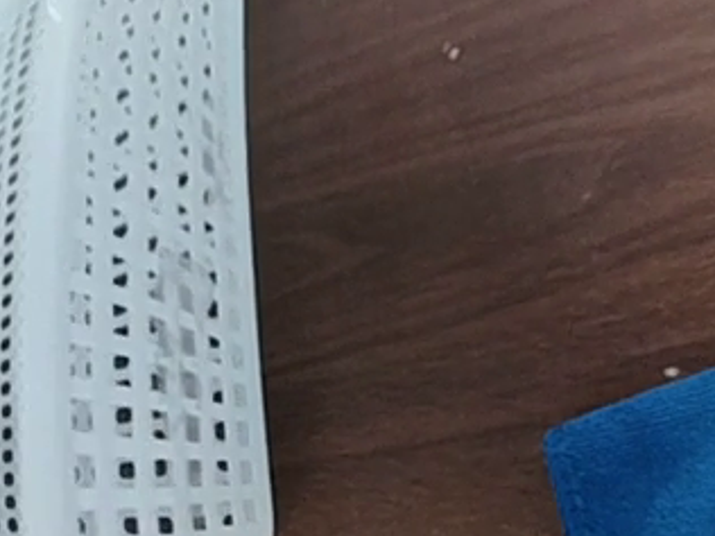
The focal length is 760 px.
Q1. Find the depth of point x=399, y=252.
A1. ~214 millimetres.

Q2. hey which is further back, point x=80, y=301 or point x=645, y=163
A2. Point x=645, y=163.

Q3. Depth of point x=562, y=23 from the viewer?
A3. ~200 millimetres.

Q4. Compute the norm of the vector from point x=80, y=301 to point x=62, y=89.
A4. ~41 millimetres.

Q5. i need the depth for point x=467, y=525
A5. ~187 millimetres.

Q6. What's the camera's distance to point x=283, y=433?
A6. ~223 millimetres.

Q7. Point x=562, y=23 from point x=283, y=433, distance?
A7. ~143 millimetres.

